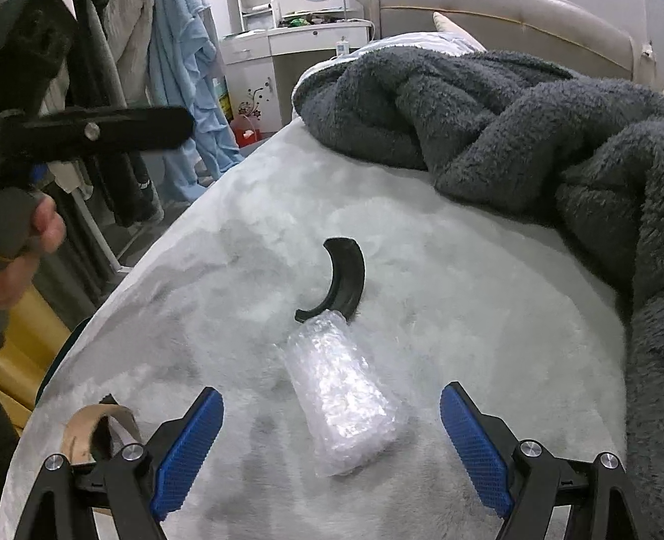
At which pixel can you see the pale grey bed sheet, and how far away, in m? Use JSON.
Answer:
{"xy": [458, 285], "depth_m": 0.182}

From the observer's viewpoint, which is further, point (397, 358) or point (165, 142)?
point (397, 358)

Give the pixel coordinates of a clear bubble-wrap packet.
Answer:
[342,395]

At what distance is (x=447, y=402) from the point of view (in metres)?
0.102

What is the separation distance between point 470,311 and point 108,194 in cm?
72.3

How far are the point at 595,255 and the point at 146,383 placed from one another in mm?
330

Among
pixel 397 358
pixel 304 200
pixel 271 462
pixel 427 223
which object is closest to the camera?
pixel 271 462

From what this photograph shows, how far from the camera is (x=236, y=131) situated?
1542mm

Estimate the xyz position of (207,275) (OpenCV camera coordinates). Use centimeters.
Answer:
(-8.8, 0.3, 20.6)

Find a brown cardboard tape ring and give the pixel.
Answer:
[91, 433]

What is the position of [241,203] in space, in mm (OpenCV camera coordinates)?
(-85, -64, 281)

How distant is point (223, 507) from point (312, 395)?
6.5 centimetres

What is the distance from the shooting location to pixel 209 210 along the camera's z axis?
288 mm

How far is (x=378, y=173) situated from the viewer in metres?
0.304

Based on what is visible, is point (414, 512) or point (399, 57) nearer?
point (414, 512)

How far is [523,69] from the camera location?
0.269 m

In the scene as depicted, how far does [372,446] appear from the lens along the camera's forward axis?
0.101m

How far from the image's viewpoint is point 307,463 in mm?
112

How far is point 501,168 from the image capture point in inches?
8.40

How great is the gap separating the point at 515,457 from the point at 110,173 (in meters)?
0.752
